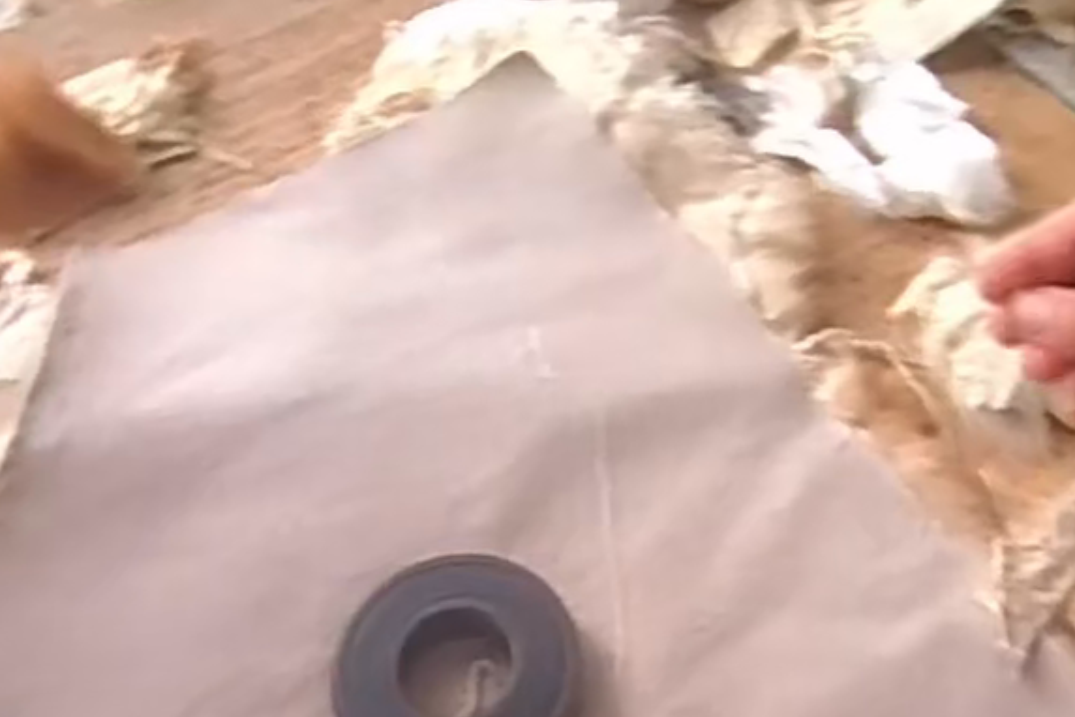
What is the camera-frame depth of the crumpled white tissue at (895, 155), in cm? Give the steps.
Edge pixels: (751, 133), (1006, 172)
Real size across the line of sight: about 13.7 cm
Apparent size = sqrt((1006 - 751)^2 + (172 - 133)^2) = 258 px
Focal length: about 1290 px
Depth = focal length * real size / apparent size = 1290 * 13.7 / 258 = 68.5 cm
